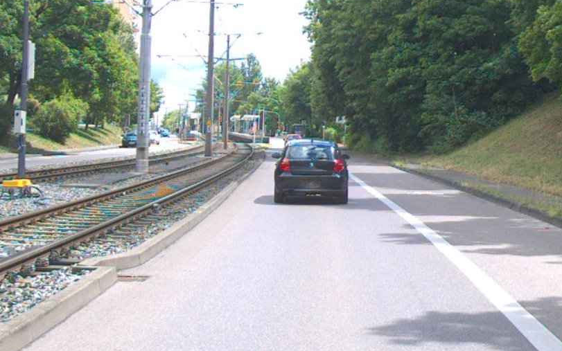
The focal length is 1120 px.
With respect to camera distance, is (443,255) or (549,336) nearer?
(549,336)

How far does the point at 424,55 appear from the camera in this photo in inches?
2500

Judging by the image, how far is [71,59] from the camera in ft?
214

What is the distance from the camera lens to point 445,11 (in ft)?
203

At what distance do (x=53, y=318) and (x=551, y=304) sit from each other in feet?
14.8

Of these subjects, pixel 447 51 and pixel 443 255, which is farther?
pixel 447 51

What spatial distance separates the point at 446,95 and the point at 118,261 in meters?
47.4

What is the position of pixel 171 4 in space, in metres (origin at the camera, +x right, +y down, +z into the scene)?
(-3.90, -5.83, 40.24)

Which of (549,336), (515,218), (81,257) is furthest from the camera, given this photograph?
(515,218)

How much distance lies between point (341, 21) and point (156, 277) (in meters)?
61.3

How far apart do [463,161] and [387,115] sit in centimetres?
2815

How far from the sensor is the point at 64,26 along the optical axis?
235 feet

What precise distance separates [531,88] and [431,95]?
17.6 feet

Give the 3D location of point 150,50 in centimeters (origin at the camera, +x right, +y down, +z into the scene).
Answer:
(-463, -425, 4015)

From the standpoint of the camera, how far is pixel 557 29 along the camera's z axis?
30.3 m

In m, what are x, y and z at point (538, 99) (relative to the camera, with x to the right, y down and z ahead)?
(13.59, -3.80, 58.06)

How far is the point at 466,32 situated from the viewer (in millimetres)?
59823

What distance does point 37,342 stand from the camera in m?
8.42

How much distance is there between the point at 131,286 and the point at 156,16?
29.6 m

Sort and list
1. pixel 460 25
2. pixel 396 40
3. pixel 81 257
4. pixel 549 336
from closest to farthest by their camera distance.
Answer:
pixel 549 336
pixel 81 257
pixel 460 25
pixel 396 40

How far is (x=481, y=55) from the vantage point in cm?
5894

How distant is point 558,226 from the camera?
19487 mm

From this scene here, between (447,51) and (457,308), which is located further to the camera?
(447,51)
